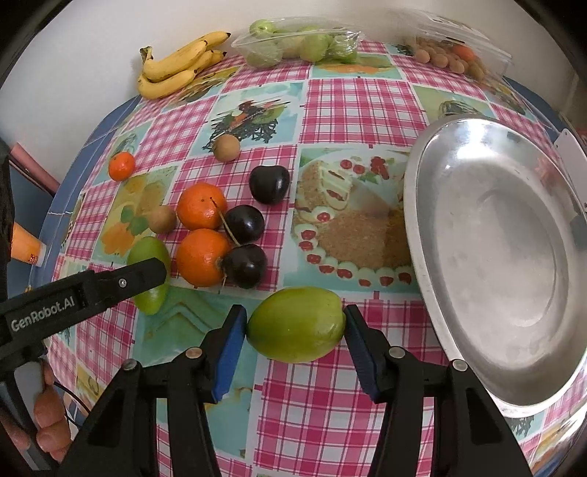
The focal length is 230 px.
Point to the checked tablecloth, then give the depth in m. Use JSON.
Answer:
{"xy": [367, 110], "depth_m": 0.176}

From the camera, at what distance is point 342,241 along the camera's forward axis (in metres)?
0.138

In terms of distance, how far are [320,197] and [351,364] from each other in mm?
109

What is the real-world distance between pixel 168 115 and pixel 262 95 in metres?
0.157

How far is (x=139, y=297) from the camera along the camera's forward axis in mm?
125

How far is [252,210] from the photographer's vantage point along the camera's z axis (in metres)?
0.138

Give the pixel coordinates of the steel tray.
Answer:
(495, 257)

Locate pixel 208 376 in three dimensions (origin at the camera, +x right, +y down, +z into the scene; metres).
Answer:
(-0.029, 0.043, 0.066)

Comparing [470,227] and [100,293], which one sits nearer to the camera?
[100,293]

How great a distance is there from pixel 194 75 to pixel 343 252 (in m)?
0.407

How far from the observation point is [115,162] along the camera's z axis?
0.647ft

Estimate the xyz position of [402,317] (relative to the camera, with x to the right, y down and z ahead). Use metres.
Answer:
(0.064, 0.038, 0.115)

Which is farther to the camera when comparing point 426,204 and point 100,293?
point 426,204

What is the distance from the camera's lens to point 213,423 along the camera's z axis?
0.110 meters

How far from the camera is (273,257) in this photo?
144mm

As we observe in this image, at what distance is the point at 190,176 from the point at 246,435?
217mm

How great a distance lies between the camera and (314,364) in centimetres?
11.6

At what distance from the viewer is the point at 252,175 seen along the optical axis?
145 mm

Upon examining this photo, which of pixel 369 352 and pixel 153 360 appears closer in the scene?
pixel 369 352
